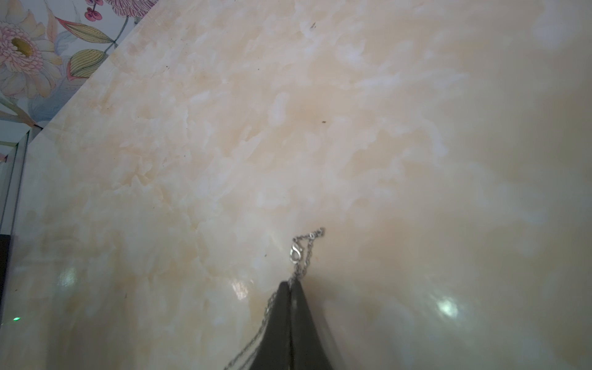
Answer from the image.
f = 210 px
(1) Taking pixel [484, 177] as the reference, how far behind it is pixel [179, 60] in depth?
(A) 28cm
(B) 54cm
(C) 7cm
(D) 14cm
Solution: D
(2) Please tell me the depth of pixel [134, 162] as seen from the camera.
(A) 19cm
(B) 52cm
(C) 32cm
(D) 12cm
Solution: A
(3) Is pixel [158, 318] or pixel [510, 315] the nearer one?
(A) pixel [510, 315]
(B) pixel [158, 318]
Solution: A
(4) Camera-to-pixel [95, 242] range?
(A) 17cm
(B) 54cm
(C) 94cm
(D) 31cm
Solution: A
